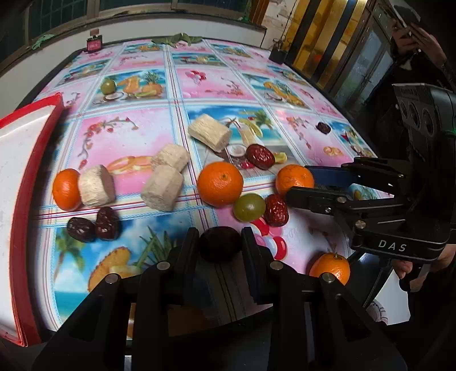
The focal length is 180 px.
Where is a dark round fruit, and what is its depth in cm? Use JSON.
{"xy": [221, 242], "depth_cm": 11.0}
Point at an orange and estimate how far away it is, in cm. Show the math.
Position in the image: (221, 182)
Edges: (211, 204), (229, 163)
Span in the image = √((229 − 211)² + (204 − 163)²) = 45 px
True span ≈ 3.5 cm
Distance from the camera = focal length × true span ÷ span in the image = 180 × 3.5 ÷ 45 = 14.0 cm
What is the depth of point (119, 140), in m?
0.165
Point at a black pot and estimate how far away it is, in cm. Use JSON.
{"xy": [278, 56], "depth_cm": 48.9}
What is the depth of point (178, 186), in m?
0.128
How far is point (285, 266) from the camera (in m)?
0.074
